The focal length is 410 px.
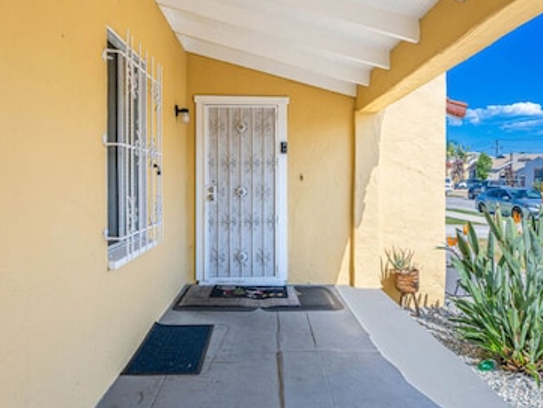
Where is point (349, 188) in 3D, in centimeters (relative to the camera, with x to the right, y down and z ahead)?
(100, -20, 526)

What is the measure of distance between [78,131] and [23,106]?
510 millimetres

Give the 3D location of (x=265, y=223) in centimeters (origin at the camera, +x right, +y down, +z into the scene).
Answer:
(-7, 24, 523)

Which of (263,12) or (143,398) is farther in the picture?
(263,12)

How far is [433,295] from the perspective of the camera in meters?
5.63

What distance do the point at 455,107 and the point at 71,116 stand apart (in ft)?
21.7

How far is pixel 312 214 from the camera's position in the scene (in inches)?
207

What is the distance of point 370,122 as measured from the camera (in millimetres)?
5190

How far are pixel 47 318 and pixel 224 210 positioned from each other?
11.2 ft

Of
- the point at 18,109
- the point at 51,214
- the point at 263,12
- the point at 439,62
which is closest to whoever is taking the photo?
the point at 18,109

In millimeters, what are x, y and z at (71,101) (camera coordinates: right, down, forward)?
(-985, -508, 2027)

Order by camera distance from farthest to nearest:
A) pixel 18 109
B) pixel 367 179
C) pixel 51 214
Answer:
pixel 367 179
pixel 51 214
pixel 18 109

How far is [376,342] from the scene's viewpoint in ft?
11.3

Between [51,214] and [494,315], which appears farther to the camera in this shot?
[494,315]

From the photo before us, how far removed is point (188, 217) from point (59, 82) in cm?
333

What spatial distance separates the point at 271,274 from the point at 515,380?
2772 millimetres

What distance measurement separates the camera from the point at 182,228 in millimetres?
4889

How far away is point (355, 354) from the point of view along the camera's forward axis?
3178 millimetres

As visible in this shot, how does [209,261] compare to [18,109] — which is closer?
[18,109]

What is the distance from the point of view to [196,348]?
10.6 ft

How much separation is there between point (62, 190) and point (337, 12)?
2.23 meters

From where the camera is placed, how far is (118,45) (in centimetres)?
271

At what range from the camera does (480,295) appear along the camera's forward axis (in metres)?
3.62
